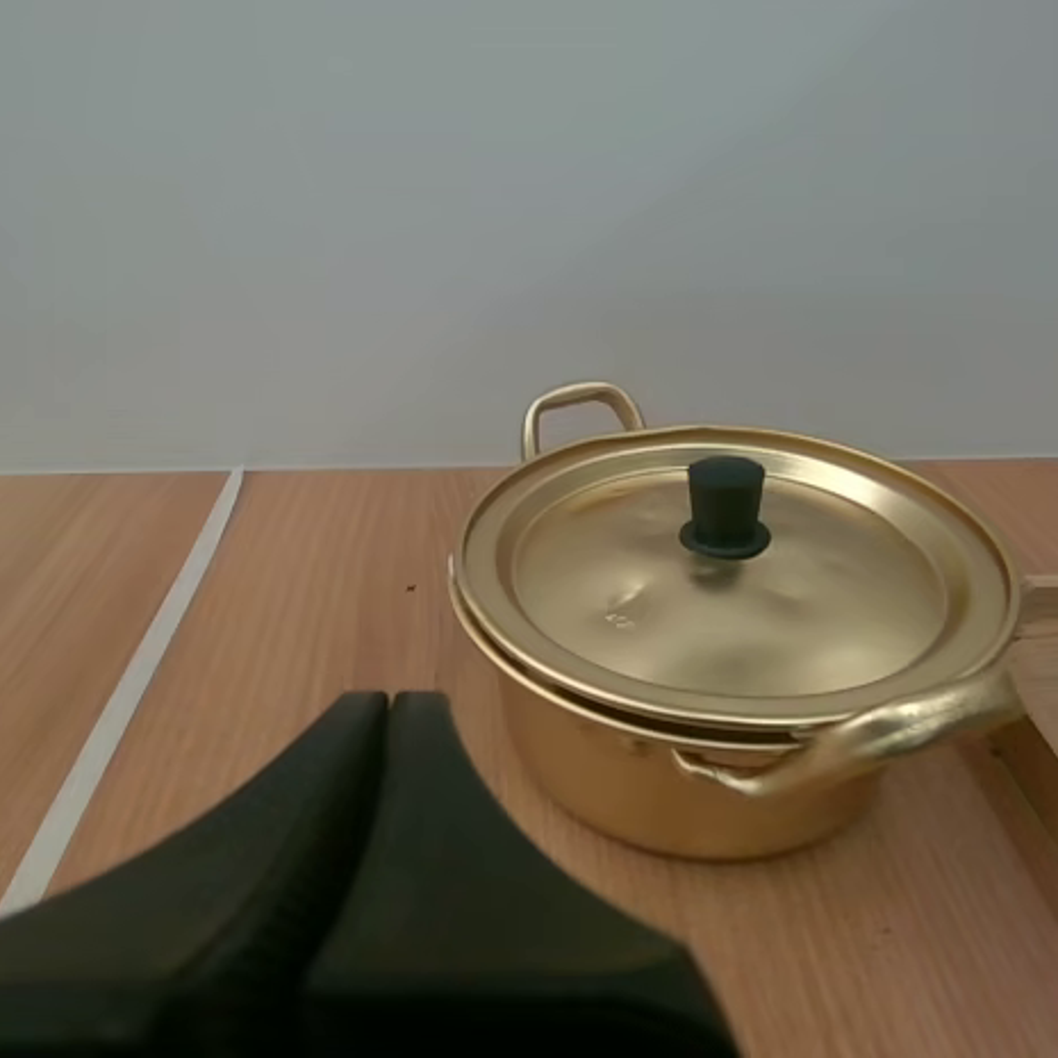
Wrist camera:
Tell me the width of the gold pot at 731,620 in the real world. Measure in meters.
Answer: The gold pot at 731,620: about 0.154 m.
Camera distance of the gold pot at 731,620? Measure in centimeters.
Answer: It's roughly 25.2 cm from the lens.
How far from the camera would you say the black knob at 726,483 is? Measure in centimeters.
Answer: Close to 26.6 cm.
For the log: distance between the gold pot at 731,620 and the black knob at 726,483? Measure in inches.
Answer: approx 1.6 in
